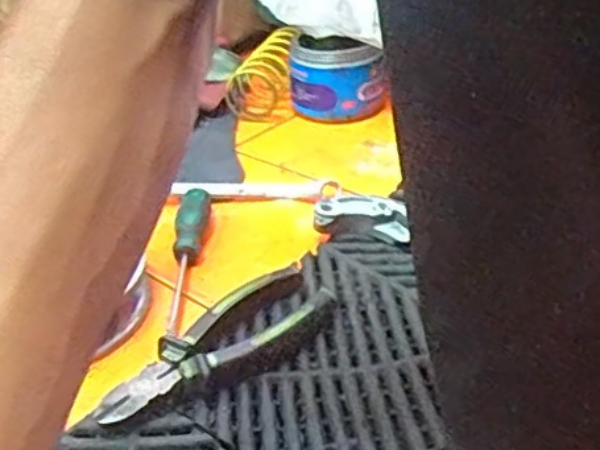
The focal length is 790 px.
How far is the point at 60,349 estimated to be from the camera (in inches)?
9.52

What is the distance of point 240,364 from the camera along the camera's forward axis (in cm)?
50.6

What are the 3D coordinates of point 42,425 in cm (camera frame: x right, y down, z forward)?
(-7.9, 6.2, 23.7)

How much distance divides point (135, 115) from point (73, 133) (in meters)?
0.024

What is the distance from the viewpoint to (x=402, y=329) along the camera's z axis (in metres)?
0.548

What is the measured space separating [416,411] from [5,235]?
0.311 meters

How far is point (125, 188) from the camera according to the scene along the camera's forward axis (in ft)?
0.861

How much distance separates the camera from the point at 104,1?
25.8 cm

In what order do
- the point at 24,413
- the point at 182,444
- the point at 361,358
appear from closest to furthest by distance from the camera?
the point at 24,413 < the point at 182,444 < the point at 361,358

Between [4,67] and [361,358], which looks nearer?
[4,67]

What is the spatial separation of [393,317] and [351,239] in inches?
3.33

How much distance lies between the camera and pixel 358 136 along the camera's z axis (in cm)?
78.7

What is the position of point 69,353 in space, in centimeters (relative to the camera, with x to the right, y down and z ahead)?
(-7.3, 4.1, 24.5)

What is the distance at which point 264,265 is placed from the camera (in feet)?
2.998

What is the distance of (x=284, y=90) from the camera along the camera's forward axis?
85.0 cm

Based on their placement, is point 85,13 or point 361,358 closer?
point 85,13

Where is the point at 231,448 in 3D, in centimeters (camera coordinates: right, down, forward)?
(-4.1, 13.1, 46.1)

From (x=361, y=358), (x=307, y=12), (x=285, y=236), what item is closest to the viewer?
(x=361, y=358)

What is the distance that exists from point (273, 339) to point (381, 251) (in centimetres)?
14.0

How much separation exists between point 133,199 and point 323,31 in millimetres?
565

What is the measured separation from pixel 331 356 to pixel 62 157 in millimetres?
315

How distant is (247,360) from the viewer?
510 millimetres
